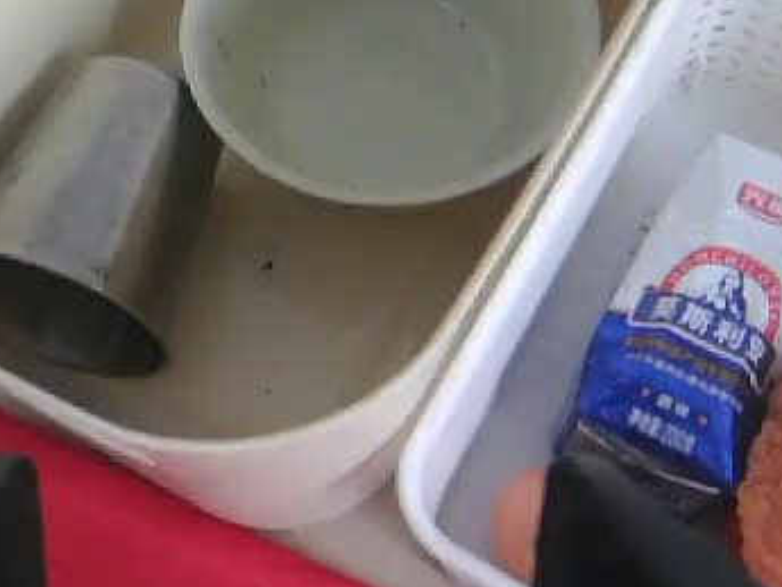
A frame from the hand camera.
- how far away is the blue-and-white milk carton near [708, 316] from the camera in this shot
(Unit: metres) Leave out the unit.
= 0.303
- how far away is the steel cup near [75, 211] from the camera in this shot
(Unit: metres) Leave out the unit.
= 0.319
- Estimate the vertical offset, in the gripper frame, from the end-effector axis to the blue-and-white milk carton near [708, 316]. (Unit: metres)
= 0.055 down
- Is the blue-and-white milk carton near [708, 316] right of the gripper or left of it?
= right
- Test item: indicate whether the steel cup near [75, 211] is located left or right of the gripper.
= left
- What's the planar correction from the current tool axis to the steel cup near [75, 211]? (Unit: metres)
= 0.059 left and 0.034 down
